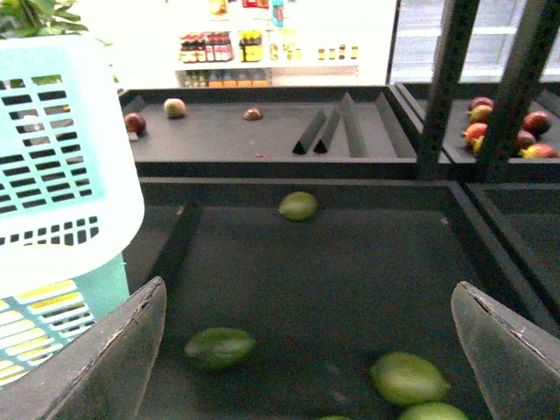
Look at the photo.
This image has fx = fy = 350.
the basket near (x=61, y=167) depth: 38 cm
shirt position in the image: not in the image
